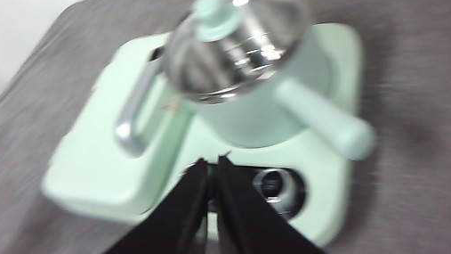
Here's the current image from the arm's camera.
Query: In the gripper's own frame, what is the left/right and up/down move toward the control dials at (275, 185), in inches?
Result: right: 2.1 in, down: 5.5 in
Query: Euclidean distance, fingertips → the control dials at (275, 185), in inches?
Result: 9.2 in
